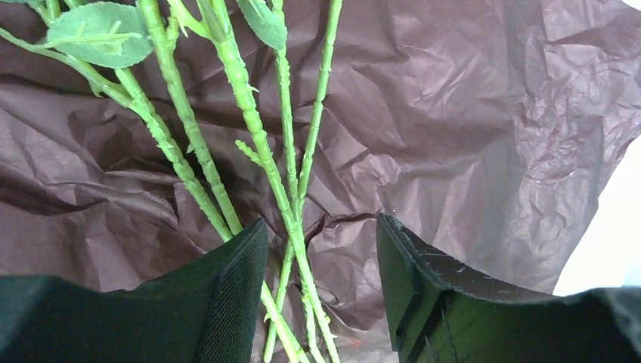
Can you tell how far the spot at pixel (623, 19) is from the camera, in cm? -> 24.3 centimetres from the camera.
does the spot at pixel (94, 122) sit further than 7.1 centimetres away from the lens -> yes
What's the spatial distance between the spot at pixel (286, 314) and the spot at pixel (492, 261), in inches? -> 7.7 inches or so.
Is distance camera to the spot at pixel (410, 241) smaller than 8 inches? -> yes
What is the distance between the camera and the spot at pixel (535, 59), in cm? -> Around 24.0 centimetres.
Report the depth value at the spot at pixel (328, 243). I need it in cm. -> It's about 19.7 centimetres away.
